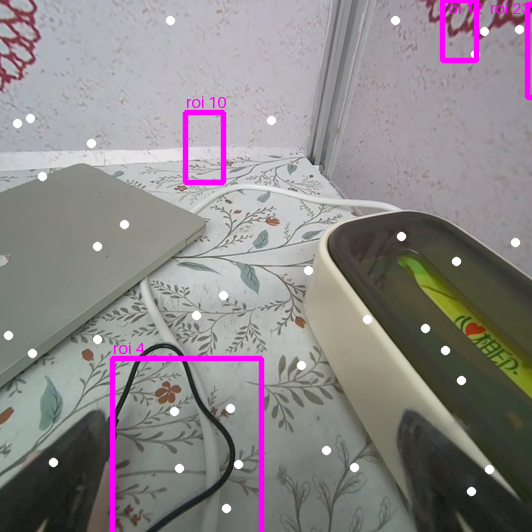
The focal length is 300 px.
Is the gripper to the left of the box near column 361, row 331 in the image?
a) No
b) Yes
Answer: b) Yes
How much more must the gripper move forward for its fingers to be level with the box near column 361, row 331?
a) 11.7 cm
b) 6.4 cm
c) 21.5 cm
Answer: b) 6.4 cm
